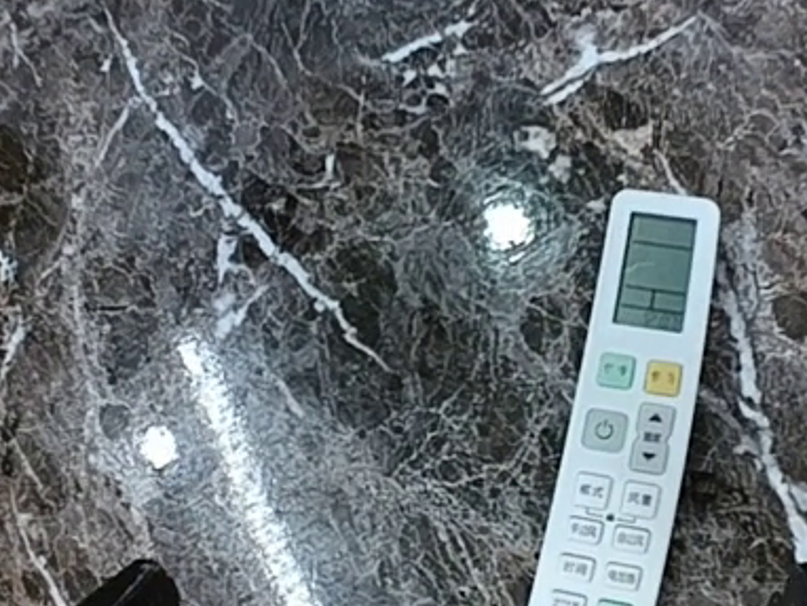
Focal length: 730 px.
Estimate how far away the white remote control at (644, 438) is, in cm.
20.9
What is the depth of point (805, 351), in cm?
21.5
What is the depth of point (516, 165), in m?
0.264
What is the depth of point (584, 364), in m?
0.212
